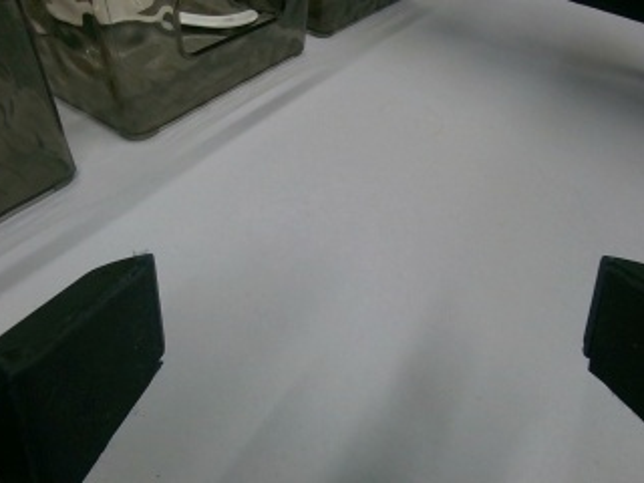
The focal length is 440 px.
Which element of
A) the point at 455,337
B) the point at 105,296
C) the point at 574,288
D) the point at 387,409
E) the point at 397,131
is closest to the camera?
the point at 105,296

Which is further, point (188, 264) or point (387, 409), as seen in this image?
point (188, 264)

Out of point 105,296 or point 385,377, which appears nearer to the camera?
point 105,296

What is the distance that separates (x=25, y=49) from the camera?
0.152m

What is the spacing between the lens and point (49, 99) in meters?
0.168

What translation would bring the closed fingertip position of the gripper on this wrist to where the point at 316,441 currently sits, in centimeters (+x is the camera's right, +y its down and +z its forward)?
(-1.4, 5.4, 2.0)

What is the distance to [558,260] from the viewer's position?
199mm

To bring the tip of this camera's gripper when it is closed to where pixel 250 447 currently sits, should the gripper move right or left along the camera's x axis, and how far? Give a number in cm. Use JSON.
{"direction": "left", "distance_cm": 3.4}

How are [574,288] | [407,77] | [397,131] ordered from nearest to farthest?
[574,288]
[397,131]
[407,77]

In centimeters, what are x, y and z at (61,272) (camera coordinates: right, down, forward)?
(-9.6, 1.1, 16.3)

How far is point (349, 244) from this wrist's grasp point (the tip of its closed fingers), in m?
0.077

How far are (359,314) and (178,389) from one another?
0.068m

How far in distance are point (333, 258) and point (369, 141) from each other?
90 millimetres

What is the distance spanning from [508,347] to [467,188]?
0.306ft

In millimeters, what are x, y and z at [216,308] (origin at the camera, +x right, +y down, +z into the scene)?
(-38, 25, 161)

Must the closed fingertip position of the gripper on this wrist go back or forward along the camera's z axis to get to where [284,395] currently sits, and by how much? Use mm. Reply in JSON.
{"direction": "forward", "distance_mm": 29}

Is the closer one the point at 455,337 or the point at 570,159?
the point at 455,337

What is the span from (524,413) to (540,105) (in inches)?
9.17

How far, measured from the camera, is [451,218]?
0.210 metres

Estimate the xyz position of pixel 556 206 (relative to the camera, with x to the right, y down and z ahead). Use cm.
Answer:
(12.4, -1.9, 22.7)

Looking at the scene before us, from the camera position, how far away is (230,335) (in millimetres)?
154

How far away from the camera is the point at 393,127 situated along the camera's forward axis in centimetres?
25.7

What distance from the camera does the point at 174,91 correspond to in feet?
0.720

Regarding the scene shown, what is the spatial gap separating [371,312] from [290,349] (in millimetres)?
34

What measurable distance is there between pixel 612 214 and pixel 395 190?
120 mm

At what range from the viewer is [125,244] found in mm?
175

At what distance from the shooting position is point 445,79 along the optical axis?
308 mm
